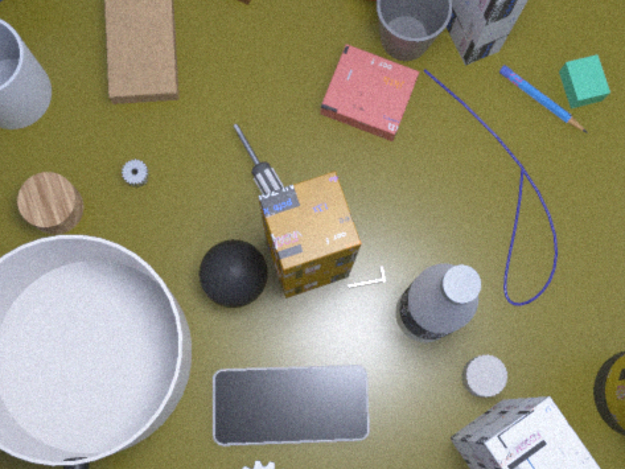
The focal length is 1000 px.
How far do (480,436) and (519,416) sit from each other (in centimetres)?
5.5

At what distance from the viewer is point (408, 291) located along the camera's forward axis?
90.0 cm

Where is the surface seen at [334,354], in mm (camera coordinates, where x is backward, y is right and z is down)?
(-1004, 23, 120)

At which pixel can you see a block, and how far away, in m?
[584,81], 1.028 m

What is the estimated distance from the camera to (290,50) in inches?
41.69

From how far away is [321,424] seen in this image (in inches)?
38.72

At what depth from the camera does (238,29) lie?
106.2cm

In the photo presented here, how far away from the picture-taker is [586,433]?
0.994 metres

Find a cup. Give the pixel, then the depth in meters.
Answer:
(411,13), 1.058 meters

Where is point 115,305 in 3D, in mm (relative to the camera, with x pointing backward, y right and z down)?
(-1005, -195, 71)

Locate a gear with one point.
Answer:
(132, 177)

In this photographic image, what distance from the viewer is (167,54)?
1.029 metres

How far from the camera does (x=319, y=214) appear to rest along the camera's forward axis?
2.686 feet

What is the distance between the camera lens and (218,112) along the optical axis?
1.046 metres
